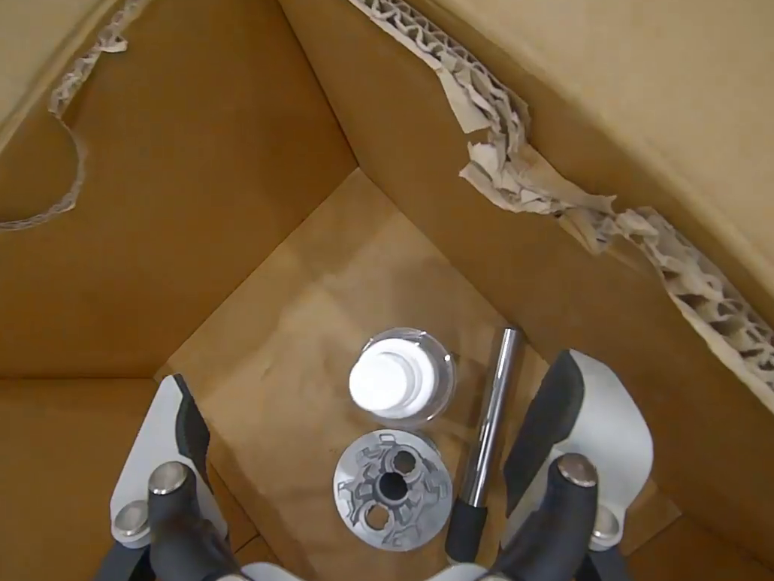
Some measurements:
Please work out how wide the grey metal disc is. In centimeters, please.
5.6
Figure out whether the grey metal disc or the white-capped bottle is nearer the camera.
white-capped bottle
